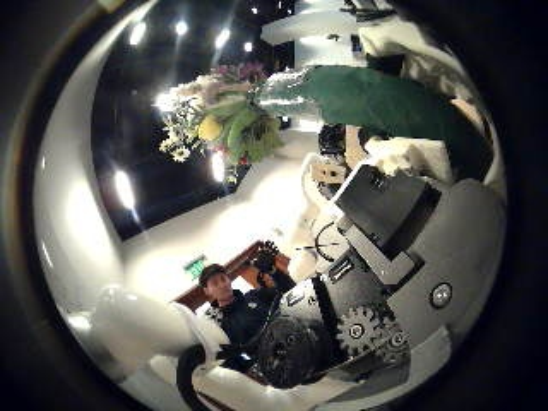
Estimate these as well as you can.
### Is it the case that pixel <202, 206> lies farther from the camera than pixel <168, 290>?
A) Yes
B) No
A) Yes

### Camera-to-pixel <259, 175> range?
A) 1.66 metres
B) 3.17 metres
B) 3.17 metres

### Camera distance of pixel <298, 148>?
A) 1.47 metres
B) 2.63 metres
B) 2.63 metres

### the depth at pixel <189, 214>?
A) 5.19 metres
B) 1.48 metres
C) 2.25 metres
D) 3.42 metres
C) 2.25 metres

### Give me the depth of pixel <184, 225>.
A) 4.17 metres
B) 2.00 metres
B) 2.00 metres

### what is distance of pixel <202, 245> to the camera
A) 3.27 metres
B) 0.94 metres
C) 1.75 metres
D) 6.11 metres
C) 1.75 metres

